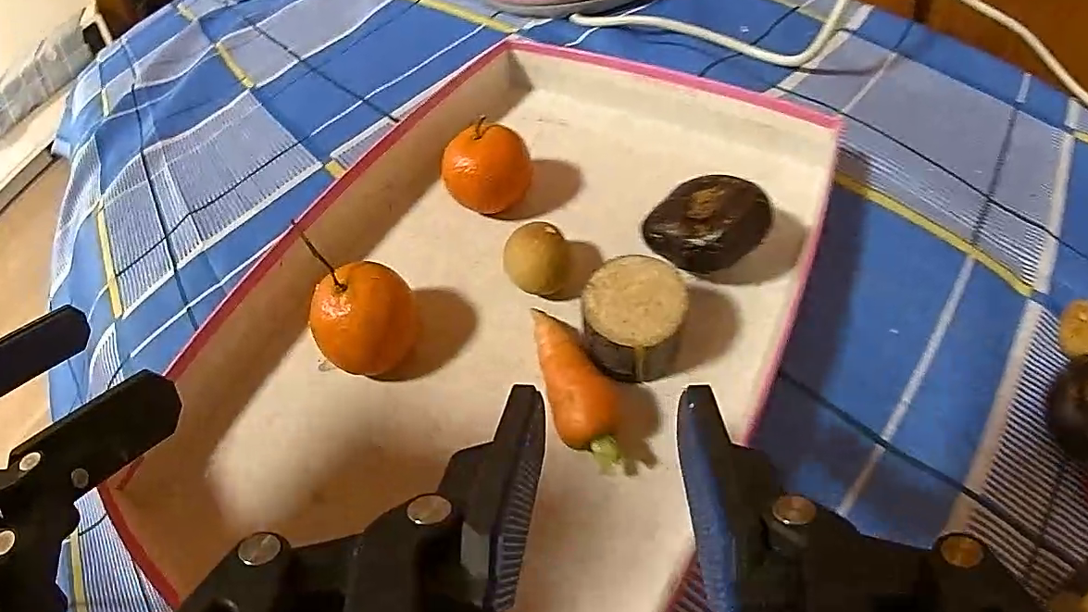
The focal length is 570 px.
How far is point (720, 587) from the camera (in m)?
0.069
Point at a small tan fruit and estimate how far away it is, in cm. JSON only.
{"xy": [537, 258], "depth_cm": 20.7}
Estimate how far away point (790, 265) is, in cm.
22.3
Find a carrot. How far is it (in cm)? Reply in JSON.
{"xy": [579, 388], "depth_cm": 17.1}
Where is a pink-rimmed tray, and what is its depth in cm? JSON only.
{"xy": [794, 284], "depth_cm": 19.1}
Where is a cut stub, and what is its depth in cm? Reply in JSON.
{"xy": [634, 317], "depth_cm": 17.9}
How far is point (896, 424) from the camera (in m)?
0.179
